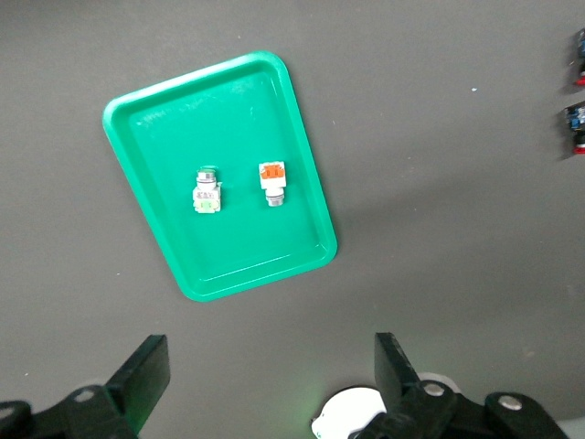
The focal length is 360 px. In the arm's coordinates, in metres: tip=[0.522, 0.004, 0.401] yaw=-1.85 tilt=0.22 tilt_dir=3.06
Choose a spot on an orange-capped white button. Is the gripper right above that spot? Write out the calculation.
Orange-capped white button: pixel (272, 182)
Going straight down, the gripper lands at: (276, 187)
Offset right in the picture: about -0.004 m
Offset up in the picture: about 0.008 m
Picture right, in the arm's axes = (cos(yaw), sin(yaw)) = (cos(-1.85), sin(-1.85)) = (-0.276, -0.961)
Picture up, in the arm's axes = (-sin(yaw), cos(yaw)) = (0.961, -0.276)
Move = offset right * picture right + offset up * picture up = -0.004 * (-0.276, -0.961) + 0.008 * (0.961, -0.276) = (0.009, 0.002) m
Goal = tip + move = (0.522, 0.004) + (0.009, 0.002) = (0.531, 0.006) m
Length of the move = sqrt(0.009^2 + 0.002^2) = 0.009 m
Lined up (within 0.02 m)? 0.009 < 0.02, so yes
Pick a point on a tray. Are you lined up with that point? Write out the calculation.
Tray: pixel (247, 119)
Going straight down, the gripper lands at: (276, 187)
Offset right in the picture: about -0.039 m
Offset up in the picture: about 0.099 m
Picture right, in the arm's axes = (cos(yaw), sin(yaw)) = (cos(-1.85), sin(-1.85)) = (-0.276, -0.961)
Picture up, in the arm's axes = (-sin(yaw), cos(yaw)) = (0.961, -0.276)
Move = offset right * picture right + offset up * picture up = -0.039 * (-0.276, -0.961) + 0.099 * (0.961, -0.276) = (0.106, 0.010) m
Goal = tip + move = (0.522, 0.004) + (0.106, 0.010) = (0.628, 0.014) m
Length of the move = sqrt(0.106^2 + 0.010^2) = 0.106 m
Lined up (within 0.02 m)? 0.106 >= 0.02, so no
